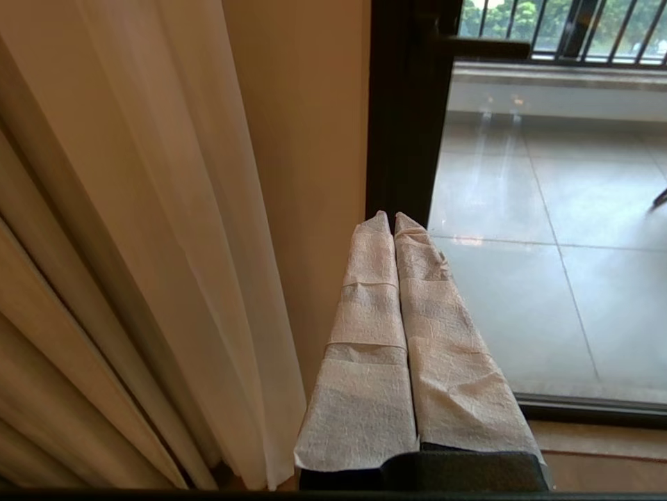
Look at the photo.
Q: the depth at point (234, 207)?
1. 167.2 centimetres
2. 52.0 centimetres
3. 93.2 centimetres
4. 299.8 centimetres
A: 2
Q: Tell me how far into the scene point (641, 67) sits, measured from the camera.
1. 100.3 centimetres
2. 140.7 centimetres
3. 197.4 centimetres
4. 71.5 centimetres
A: 3
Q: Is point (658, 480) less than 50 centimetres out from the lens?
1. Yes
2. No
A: 2
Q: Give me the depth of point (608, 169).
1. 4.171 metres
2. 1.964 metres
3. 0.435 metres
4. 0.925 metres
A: 2
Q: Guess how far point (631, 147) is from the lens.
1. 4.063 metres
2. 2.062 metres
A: 2
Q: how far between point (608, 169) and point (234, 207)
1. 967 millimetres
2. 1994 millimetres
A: 2
